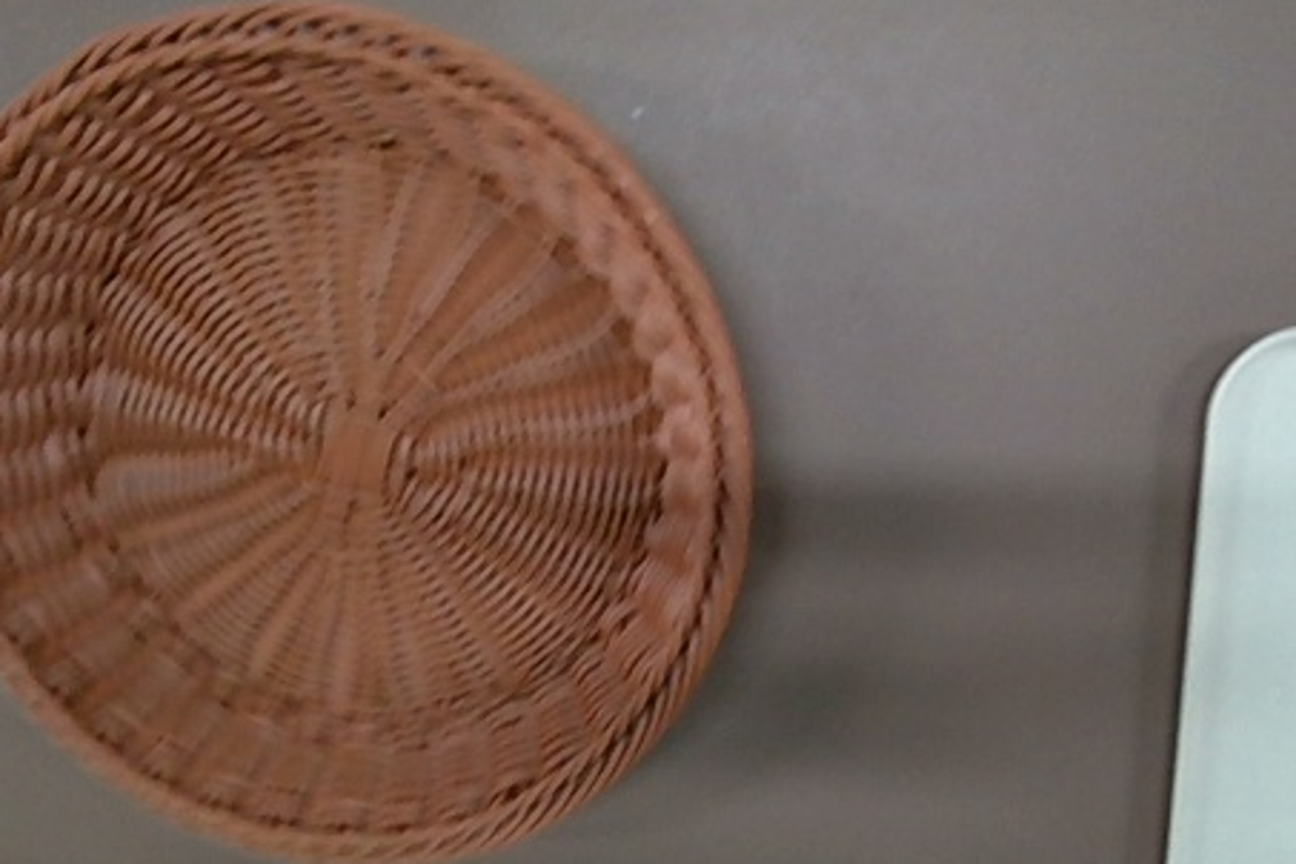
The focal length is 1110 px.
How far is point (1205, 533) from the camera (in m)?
0.420
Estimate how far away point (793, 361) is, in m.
0.411
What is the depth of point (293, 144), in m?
0.386
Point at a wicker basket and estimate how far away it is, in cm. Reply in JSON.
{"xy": [324, 419], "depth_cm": 40.8}
